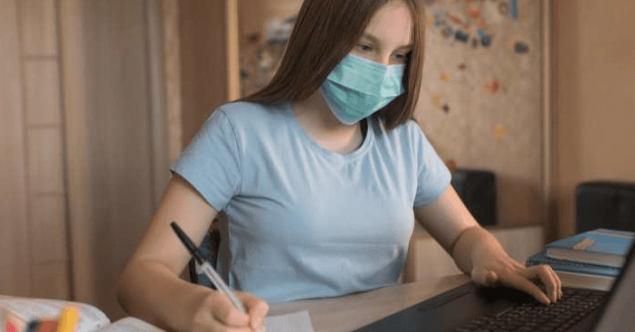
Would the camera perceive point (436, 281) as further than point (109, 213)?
No

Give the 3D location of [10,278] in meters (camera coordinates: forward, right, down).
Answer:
(3.57, -1.27, 0.46)

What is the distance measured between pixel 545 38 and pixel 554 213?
0.80 meters

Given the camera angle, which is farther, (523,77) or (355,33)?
(523,77)

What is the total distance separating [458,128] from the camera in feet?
12.4

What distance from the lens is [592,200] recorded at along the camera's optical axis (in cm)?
348

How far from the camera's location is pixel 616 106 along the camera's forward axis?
11.9ft

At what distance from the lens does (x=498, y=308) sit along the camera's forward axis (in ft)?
4.17

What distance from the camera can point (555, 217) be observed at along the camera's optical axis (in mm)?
3950

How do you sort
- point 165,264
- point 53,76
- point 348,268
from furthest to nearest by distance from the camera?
1. point 53,76
2. point 348,268
3. point 165,264

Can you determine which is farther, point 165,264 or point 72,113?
point 72,113

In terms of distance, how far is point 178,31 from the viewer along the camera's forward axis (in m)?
3.86

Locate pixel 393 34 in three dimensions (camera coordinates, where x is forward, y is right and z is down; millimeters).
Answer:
(1486, 132, -227)

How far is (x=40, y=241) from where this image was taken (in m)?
3.61

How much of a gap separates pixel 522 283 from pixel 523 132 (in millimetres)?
2601

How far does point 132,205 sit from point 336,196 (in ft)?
8.16

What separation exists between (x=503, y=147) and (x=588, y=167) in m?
0.38

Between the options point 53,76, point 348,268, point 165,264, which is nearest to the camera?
point 165,264

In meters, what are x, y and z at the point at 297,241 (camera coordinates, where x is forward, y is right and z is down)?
(1.55, -0.04, 0.14)

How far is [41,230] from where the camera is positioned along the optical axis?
3609 mm

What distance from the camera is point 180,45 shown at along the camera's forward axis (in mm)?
3871

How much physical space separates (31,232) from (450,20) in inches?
78.2

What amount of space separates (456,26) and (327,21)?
7.68 ft
